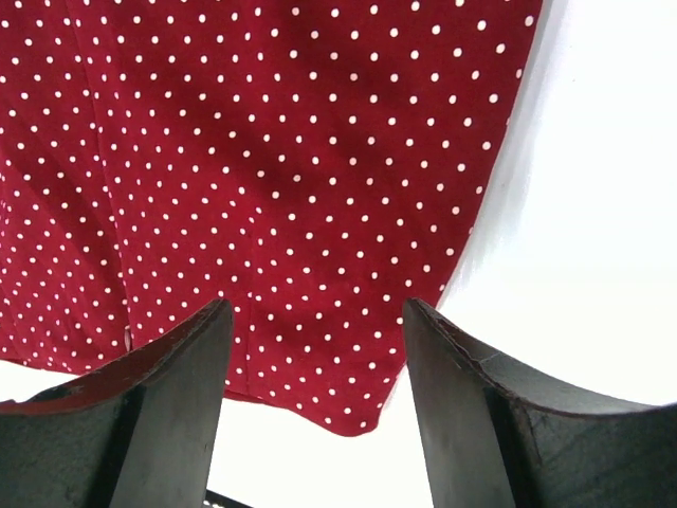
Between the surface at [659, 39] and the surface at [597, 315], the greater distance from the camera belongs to the surface at [597, 315].
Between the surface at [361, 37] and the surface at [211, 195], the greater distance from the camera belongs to the surface at [211, 195].
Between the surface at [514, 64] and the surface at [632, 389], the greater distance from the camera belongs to the surface at [632, 389].
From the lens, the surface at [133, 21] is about 8.3 inches away.
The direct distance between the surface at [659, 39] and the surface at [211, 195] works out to 7.5 inches.
